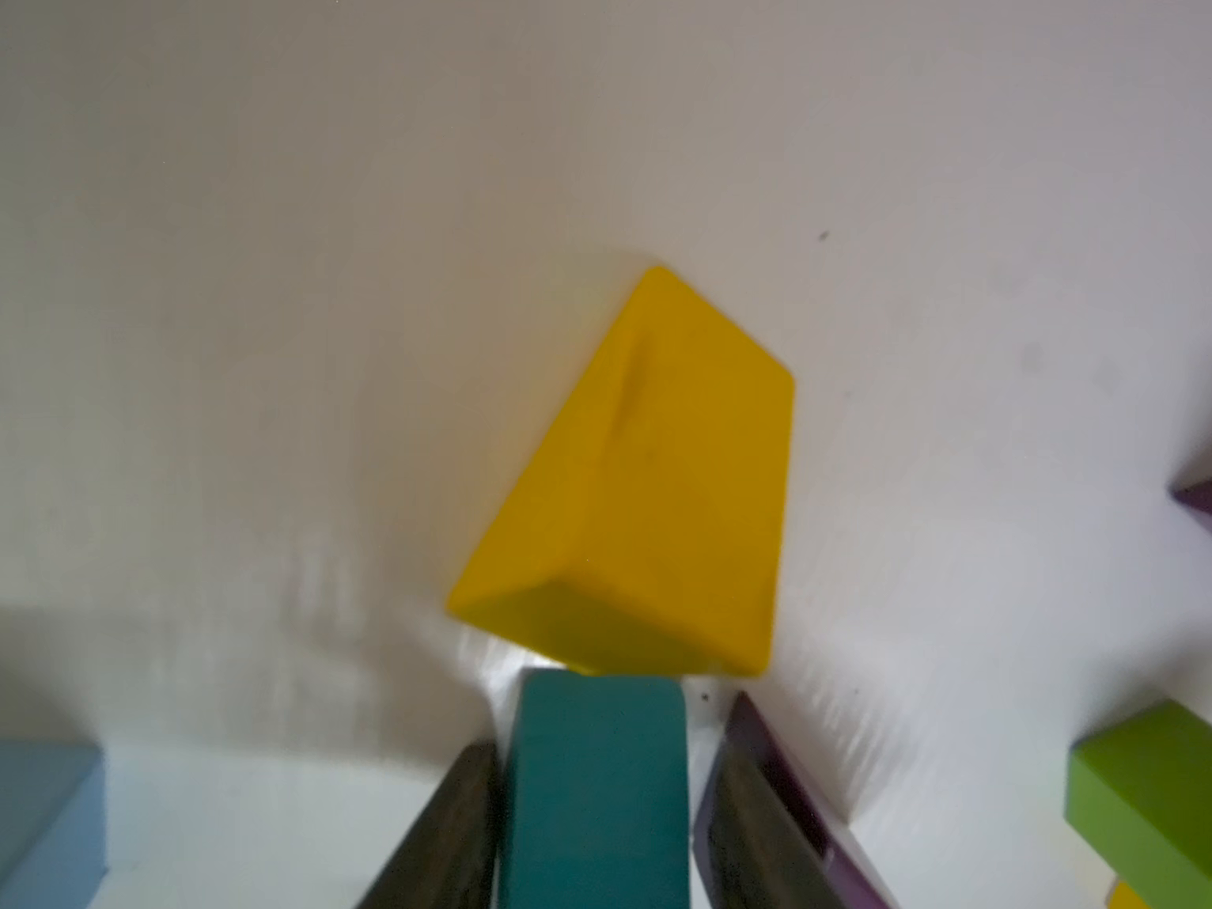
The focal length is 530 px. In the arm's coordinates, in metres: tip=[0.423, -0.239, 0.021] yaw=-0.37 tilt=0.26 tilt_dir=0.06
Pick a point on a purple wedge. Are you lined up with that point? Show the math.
Purple wedge: pixel (775, 765)
Spot straight below the gripper: (600, 753)
Gap right in the image ~ 0.028 m
Gap up in the image ~ 0.005 m (measured parallel to the ground, though from here the point appears below the landing spot)
Image right, in the arm's axes = (cos(yaw), sin(yaw)) = (cos(-0.37), sin(-0.37)) = (0.932, -0.362)
Image up, in the arm's axes = (-sin(yaw), cos(yaw)) = (0.362, 0.932)
Move = gap right * image right + gap up * image up = 0.028 * (0.932, -0.362) + 0.005 * (0.362, 0.932) = (0.028, -0.005) m
New position = tip + move = (0.423, -0.239) + (0.028, -0.005) = (0.451, -0.244) m
Distance to move = sqrt(0.028**2 + (-0.005)**2) = 0.028 m
Lined up (within 0.02 m)? 0.028 >= 0.02, so no
